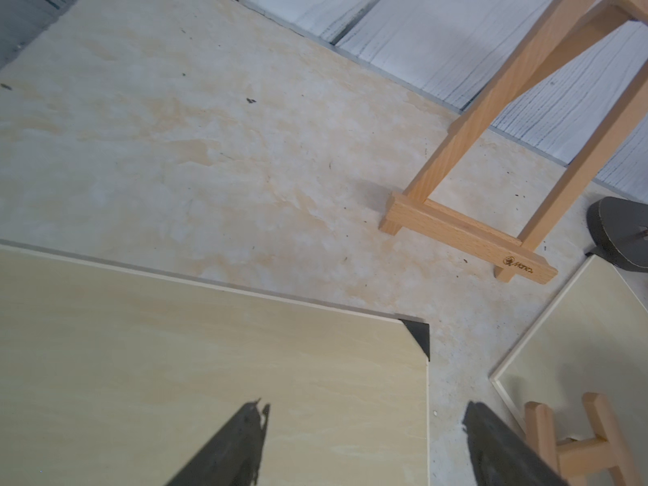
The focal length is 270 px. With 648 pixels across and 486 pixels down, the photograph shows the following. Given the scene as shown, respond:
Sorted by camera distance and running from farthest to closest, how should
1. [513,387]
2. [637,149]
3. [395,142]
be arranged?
[637,149] > [395,142] > [513,387]

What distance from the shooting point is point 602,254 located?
0.36 meters

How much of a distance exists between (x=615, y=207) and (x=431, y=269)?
0.39 meters

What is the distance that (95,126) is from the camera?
0.881 feet

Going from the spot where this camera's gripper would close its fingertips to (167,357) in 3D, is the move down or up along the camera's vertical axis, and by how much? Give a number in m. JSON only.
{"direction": "down", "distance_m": 0.022}

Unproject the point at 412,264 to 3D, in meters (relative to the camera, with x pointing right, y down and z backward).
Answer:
(0.099, 0.023, -0.286)

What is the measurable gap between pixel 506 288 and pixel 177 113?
0.40m

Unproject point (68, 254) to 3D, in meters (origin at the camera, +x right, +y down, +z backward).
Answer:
(-0.182, 0.008, -0.221)

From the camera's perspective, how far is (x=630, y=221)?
0.39m

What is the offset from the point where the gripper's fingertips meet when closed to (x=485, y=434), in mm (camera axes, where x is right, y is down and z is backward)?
(34, -4, 22)

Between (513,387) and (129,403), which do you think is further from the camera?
(513,387)

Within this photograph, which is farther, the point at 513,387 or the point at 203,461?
the point at 513,387

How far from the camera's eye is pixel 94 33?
0.31 m

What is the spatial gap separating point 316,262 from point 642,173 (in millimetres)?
649

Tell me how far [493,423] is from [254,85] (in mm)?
362

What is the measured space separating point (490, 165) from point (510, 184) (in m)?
0.04

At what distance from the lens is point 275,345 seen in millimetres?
223

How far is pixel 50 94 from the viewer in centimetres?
27.0

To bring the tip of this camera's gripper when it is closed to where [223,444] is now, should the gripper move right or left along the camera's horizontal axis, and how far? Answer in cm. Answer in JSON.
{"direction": "left", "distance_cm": 3.8}

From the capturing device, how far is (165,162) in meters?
0.27

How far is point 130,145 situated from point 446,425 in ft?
1.20

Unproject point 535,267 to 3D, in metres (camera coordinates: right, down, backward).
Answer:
(0.220, 0.024, -0.256)

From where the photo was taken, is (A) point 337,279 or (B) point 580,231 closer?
(A) point 337,279

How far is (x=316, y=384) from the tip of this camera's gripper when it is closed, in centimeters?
13.7

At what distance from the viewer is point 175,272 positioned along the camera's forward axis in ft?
0.76

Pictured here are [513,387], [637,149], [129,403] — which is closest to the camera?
[129,403]

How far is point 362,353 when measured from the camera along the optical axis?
9.11 inches
